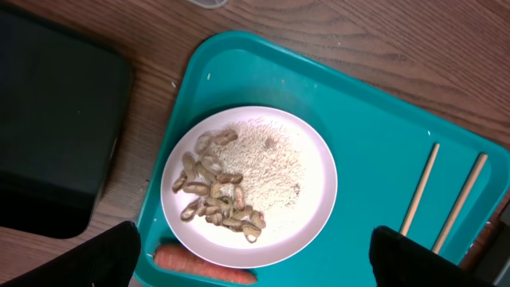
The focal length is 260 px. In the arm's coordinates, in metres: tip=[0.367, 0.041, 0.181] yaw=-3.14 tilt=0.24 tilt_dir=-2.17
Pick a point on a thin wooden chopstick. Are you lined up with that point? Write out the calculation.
Thin wooden chopstick: pixel (482, 158)
Spot straight below the gripper: (230, 133)
Offset right in the image ≈ 0.309 m
Offset up in the image ≈ -0.038 m
Image right, in the arm's axes = (cos(yaw), sin(yaw)) = (cos(-3.14), sin(-3.14)) = (-1.000, -0.002)
Image up, in the arm's axes = (-sin(yaw), cos(yaw)) = (0.002, -1.000)
Move = offset right × image right + offset up × image up = 0.309 × (-1.000, -0.002) + (-0.038) × (0.002, -1.000) = (-0.309, 0.037) m
Target = tip + move = (0.367, 0.041) + (-0.309, 0.037) = (0.058, 0.078) m
Length of the move = √((-0.309)² + 0.037²) = 0.311 m
Lined up (within 0.02 m)? 0.311 ≥ 0.02, so no
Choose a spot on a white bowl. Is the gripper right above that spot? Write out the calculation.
White bowl: pixel (220, 245)
Spot straight below the gripper: (230, 133)
Offset right in the image ≈ -0.014 m
Offset up in the image ≈ -0.133 m
Image right, in the arm's axes = (cos(yaw), sin(yaw)) = (cos(-3.14), sin(-3.14)) = (-1.000, -0.002)
Image up, in the arm's axes = (-sin(yaw), cos(yaw)) = (0.002, -1.000)
Move = offset right × image right + offset up × image up = -0.014 × (-1.000, -0.002) + (-0.133) × (0.002, -1.000) = (0.014, 0.133) m
Target = tip + move = (0.367, 0.041) + (0.014, 0.133) = (0.381, 0.174) m
Length of the move = √(0.014² + 0.133²) = 0.134 m
Lined up (within 0.02 m)? 0.134 ≥ 0.02, so no
